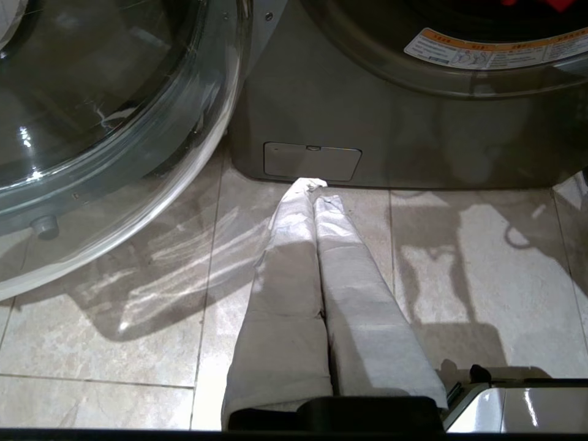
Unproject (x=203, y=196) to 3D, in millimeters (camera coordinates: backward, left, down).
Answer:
(-790, 180, -48)

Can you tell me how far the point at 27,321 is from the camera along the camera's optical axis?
2.218ft

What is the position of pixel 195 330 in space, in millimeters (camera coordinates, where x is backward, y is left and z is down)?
(-690, 173, 190)

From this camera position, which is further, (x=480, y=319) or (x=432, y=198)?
(x=432, y=198)

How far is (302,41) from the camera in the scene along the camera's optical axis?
0.47 meters

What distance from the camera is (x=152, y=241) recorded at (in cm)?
74.7

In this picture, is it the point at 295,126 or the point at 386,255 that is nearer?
the point at 295,126

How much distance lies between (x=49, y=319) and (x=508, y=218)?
2.881 feet

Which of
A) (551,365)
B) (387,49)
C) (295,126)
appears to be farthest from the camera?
(551,365)

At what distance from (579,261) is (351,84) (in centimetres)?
58.9

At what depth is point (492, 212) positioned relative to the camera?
815mm

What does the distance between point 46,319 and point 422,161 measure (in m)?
0.71

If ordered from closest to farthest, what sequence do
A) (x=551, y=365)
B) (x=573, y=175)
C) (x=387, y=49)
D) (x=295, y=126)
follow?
1. (x=387, y=49)
2. (x=295, y=126)
3. (x=551, y=365)
4. (x=573, y=175)

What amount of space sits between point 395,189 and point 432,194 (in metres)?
0.07

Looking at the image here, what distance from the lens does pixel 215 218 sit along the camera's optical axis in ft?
2.54

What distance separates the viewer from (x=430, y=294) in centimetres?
74.1

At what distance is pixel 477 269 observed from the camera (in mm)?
765

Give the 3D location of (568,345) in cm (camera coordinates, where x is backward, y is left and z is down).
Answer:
(-72.0, -47.8, 21.9)

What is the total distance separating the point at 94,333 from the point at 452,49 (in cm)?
70.1

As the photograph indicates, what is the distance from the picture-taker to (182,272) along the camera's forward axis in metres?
0.73

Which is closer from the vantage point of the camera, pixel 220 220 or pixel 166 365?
pixel 166 365

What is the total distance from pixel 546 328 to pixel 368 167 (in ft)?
1.40

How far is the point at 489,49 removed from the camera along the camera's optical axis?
521 mm
